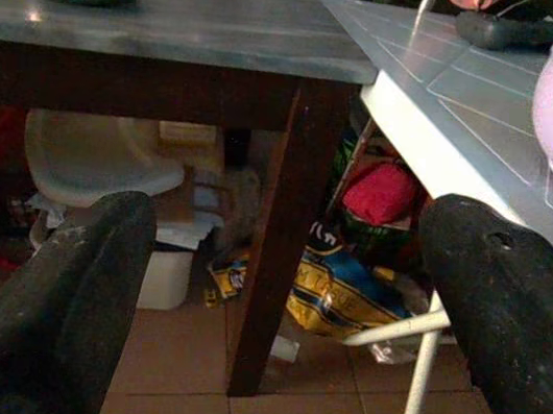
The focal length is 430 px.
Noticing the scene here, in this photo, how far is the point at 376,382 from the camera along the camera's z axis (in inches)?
36.48

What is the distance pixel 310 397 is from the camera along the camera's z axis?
0.874m

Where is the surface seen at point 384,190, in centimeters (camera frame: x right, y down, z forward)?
(24.7, -3.8, 97.2)

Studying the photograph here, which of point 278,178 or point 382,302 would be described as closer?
point 278,178

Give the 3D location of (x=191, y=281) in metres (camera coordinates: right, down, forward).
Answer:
(-0.199, 0.174, 0.995)

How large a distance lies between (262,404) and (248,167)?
1.906ft

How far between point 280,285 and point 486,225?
0.534 metres

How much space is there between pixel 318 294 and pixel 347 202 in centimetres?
22.7

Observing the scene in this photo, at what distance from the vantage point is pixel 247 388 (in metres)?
0.815

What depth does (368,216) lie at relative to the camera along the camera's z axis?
0.946m

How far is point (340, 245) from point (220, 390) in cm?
37.9

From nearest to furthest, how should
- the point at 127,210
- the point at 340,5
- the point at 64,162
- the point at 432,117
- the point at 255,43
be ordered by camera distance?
the point at 127,210 < the point at 432,117 < the point at 255,43 < the point at 340,5 < the point at 64,162

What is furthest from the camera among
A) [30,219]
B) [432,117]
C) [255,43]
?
[30,219]

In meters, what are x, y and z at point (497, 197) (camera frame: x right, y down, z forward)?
(0.129, -0.006, 0.249)

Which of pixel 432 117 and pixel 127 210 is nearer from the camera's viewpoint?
pixel 127 210

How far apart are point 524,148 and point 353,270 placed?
1.923 ft

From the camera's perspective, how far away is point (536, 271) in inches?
2.71

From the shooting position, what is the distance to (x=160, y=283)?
87.5 centimetres

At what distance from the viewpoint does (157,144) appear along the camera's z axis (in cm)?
92.9

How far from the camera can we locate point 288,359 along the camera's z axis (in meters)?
0.920

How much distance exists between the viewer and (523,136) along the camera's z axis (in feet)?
1.088

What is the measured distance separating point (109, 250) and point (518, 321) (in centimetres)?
6.8

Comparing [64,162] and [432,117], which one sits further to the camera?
[64,162]
